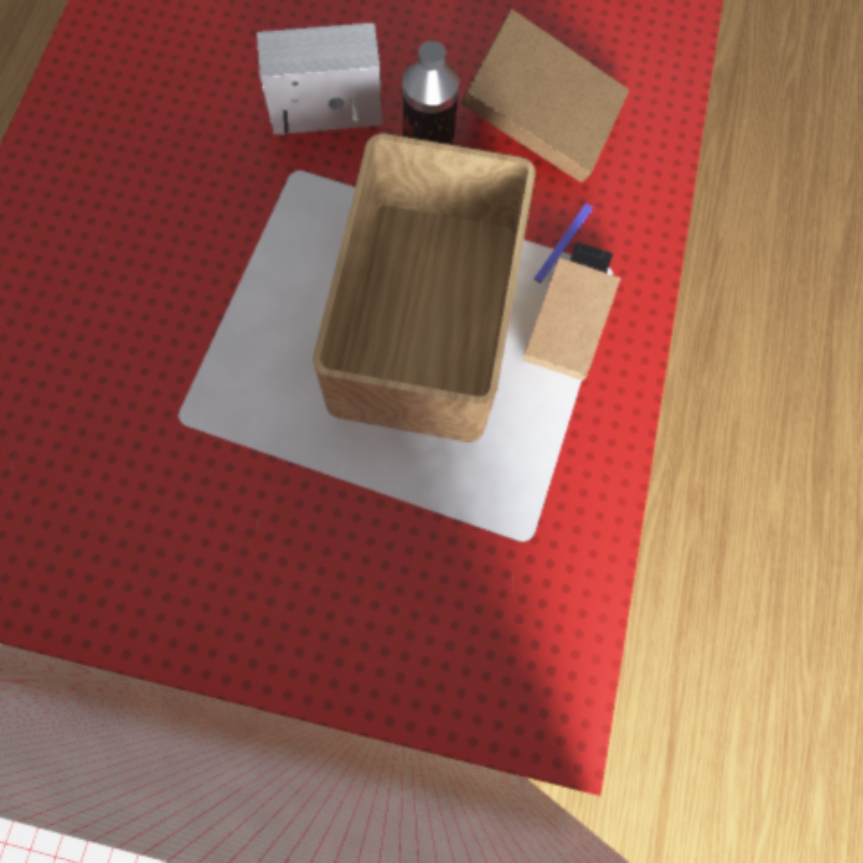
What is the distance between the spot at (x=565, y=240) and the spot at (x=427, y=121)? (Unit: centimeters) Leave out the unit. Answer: 22.0
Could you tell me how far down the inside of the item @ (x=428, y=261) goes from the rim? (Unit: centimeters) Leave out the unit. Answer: 12.5
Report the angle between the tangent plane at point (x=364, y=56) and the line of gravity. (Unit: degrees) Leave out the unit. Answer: 90
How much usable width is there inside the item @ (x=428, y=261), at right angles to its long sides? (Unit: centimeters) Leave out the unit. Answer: 17.1
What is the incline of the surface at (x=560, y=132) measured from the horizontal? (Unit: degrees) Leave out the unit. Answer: 18
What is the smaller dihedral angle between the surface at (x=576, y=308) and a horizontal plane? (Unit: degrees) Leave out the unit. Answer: 11
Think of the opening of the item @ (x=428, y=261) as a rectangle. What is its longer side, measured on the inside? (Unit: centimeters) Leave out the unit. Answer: 27.4
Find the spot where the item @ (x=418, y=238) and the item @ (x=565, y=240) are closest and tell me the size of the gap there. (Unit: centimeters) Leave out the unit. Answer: 2.7
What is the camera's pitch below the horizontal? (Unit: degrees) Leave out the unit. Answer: 72
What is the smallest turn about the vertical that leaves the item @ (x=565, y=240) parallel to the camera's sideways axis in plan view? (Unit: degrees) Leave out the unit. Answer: 57
